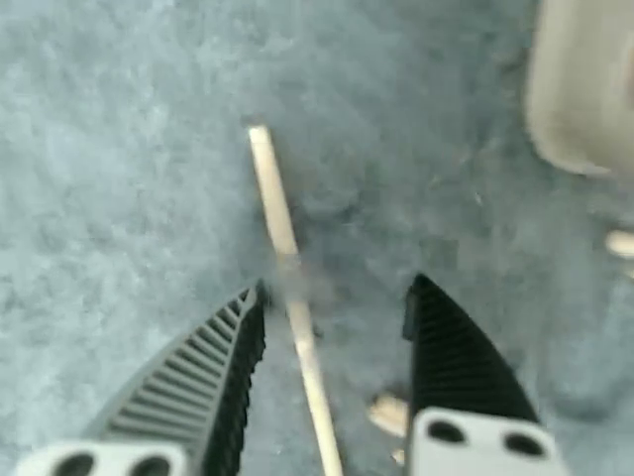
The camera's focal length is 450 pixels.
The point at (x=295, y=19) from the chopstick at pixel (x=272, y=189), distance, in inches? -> 1.5 inches
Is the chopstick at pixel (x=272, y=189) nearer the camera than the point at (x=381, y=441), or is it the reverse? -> the chopstick at pixel (x=272, y=189)
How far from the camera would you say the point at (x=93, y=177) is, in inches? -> 4.2 inches
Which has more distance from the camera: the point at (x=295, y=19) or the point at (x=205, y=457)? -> the point at (x=295, y=19)
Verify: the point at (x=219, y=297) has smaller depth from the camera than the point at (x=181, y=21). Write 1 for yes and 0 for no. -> 0
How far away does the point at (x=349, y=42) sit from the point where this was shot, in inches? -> 4.0 inches
